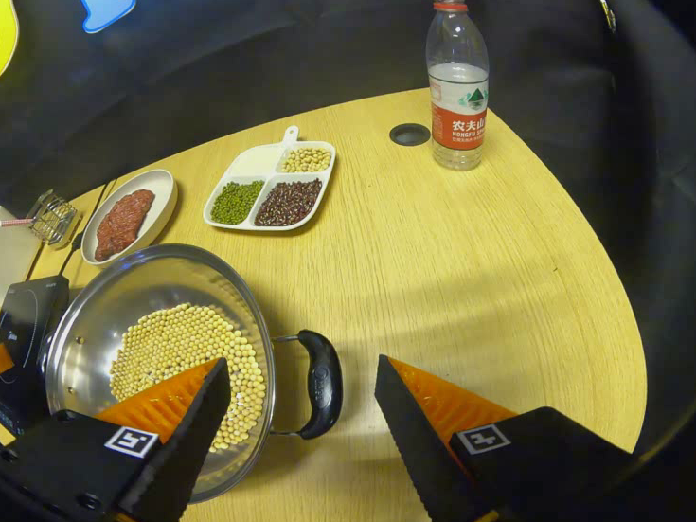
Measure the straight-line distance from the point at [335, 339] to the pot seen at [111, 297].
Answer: 24.2 cm
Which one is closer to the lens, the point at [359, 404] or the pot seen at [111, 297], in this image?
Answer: the point at [359, 404]
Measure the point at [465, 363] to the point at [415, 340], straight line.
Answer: 4.6 cm
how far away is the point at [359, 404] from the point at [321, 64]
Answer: 52.2 cm
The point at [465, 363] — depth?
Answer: 20.8 cm
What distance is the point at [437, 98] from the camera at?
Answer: 25.1 cm
